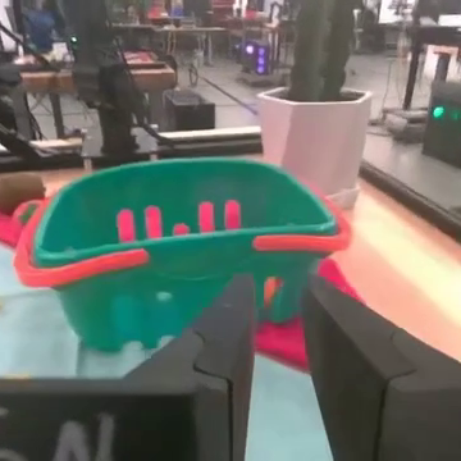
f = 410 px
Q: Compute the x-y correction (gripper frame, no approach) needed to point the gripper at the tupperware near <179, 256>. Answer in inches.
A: left: 2in, down: 2in
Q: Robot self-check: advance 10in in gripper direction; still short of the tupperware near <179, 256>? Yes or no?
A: no
